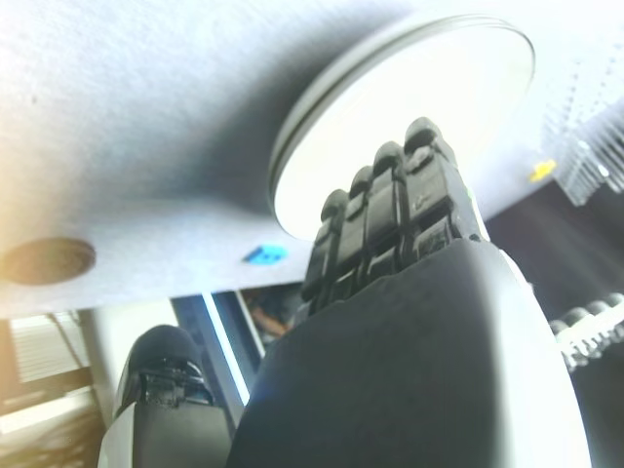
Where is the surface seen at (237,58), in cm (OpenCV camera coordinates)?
(-4.1, -8.1, 13.7)

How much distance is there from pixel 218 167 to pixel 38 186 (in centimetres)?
8.4

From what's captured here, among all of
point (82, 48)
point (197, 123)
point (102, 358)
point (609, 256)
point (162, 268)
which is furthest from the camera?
point (609, 256)

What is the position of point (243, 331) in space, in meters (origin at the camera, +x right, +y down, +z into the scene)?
(-0.187, 0.172, 0.663)

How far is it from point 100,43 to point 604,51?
0.39 m

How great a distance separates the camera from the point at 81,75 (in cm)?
11.3

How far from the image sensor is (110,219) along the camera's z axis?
18.7cm

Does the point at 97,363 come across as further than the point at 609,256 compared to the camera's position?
No

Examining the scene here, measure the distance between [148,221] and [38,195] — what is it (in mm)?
62

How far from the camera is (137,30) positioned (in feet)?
0.36

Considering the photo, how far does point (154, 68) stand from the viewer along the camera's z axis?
0.12 m

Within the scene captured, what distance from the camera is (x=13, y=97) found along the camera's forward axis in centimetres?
10.7

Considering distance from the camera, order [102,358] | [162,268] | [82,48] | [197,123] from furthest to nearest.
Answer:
[102,358] > [162,268] > [197,123] > [82,48]

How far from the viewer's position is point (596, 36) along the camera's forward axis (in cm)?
25.4

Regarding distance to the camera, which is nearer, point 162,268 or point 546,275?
point 162,268

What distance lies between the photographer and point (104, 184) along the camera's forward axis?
0.16 meters

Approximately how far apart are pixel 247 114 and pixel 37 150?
90mm

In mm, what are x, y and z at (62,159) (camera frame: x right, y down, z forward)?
(-118, -39, 138)

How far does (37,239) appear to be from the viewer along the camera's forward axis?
171mm

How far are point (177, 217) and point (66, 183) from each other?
0.231 feet

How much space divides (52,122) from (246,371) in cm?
56.3

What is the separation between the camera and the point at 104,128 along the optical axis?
136 mm

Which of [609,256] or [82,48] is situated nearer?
[82,48]
